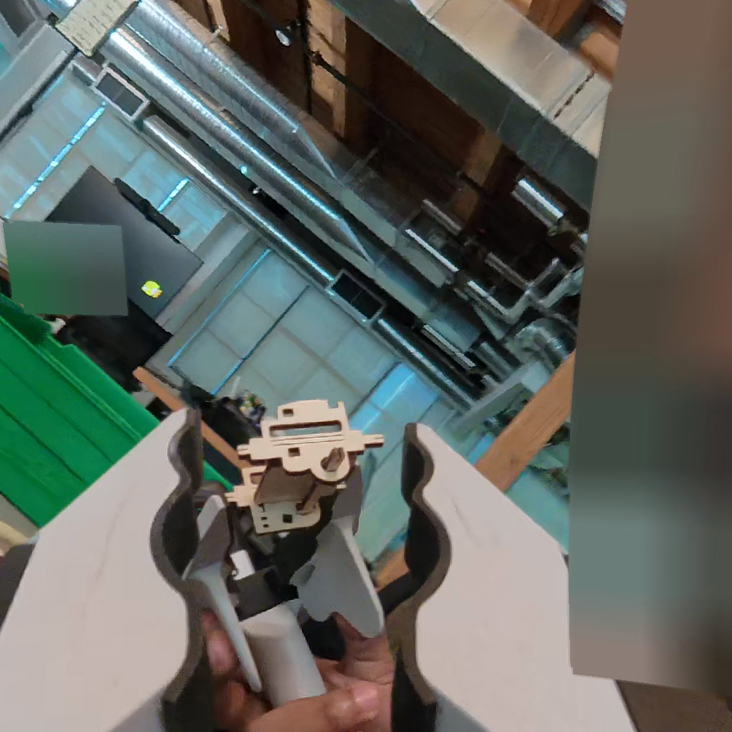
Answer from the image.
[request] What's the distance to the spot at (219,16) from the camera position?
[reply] around 5.26 m
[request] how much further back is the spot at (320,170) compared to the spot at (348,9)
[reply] around 2.15 m
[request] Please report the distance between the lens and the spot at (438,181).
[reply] around 4.99 m
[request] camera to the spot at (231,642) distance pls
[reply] around 0.20 m
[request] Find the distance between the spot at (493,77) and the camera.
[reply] around 2.73 m
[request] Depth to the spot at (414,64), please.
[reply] around 3.02 m
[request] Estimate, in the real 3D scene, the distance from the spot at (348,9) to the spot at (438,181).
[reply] around 2.04 m
